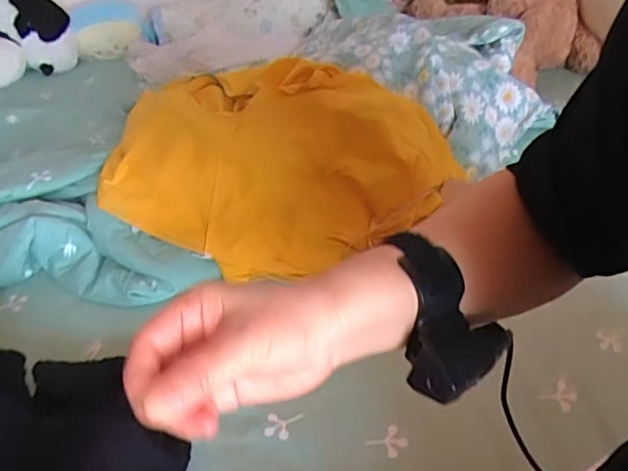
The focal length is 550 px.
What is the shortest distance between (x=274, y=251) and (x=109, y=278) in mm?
212

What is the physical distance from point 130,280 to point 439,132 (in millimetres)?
492

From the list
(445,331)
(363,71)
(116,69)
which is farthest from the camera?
(116,69)

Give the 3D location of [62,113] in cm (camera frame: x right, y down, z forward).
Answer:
(-45.8, -22.3, 99.4)

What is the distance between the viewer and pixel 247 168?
74.6 cm

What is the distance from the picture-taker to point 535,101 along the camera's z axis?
0.869 m

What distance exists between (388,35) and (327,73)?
0.171 metres

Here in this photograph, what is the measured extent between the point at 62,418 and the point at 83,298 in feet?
0.825

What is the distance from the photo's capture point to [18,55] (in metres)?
1.134

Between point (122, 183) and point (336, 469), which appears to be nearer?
point (336, 469)

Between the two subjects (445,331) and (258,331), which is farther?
(445,331)

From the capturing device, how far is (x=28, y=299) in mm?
693

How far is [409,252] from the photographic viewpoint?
34.7 cm

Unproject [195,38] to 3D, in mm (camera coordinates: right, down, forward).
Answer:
(-260, -434, 1205)

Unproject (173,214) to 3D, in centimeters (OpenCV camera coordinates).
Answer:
(-18.4, -2.7, 71.8)

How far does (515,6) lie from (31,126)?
0.966m

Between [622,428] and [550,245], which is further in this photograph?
[622,428]

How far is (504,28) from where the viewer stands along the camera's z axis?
941 mm

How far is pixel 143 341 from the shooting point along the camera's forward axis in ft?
0.908

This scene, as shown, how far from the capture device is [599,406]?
1.912 feet

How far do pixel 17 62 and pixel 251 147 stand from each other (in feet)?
2.301

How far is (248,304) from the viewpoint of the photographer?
0.945ft

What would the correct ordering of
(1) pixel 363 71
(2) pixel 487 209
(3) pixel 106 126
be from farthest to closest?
(3) pixel 106 126 > (1) pixel 363 71 > (2) pixel 487 209
